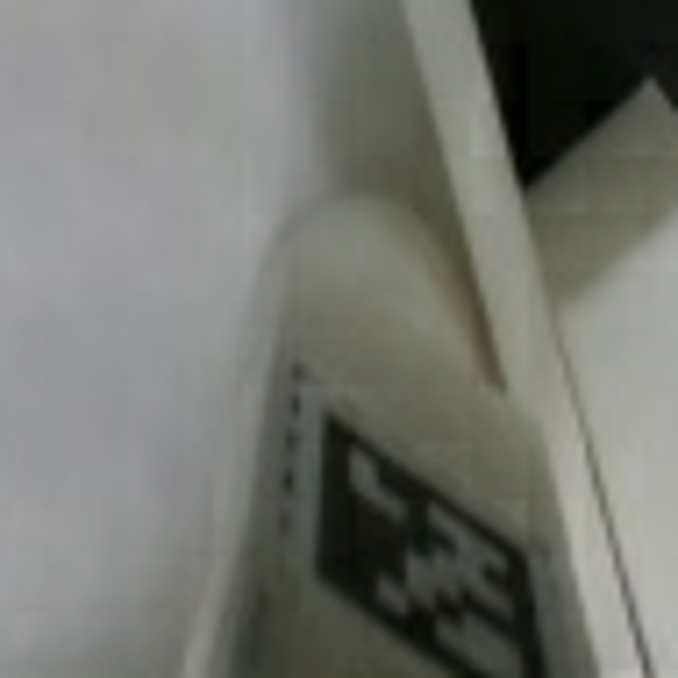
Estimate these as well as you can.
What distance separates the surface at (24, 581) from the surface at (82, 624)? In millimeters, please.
8 millimeters
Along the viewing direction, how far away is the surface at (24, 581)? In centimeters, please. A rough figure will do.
16 centimeters
